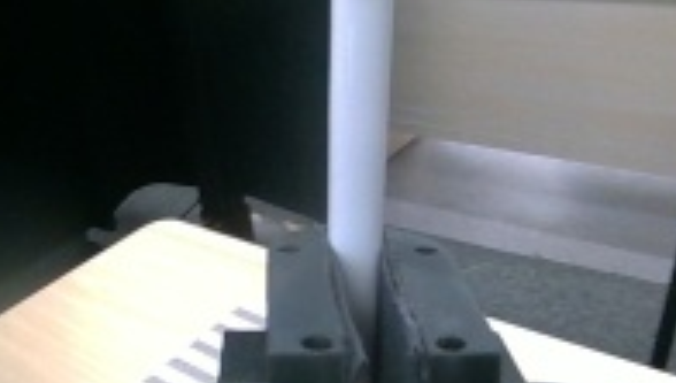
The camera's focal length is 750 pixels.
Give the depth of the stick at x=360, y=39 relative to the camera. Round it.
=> 4 inches
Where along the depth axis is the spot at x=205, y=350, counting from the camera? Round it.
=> 21 inches
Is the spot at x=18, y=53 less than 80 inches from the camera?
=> yes
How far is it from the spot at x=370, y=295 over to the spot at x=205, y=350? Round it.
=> 17 inches
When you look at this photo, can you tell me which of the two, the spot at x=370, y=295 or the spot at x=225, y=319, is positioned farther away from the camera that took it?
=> the spot at x=225, y=319
